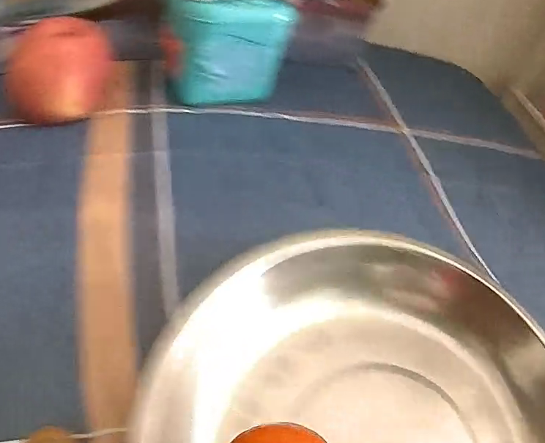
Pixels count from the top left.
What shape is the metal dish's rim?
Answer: Round
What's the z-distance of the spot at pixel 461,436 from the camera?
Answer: 8.0 inches
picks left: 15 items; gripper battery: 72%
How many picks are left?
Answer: There are 15 items left to pick.
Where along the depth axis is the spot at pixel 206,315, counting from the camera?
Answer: 7.2 inches
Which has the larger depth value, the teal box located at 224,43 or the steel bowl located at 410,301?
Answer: The teal box
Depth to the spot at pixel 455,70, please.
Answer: 20.4 inches
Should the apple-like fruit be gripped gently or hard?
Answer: Gently
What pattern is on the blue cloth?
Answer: Crossing stripes
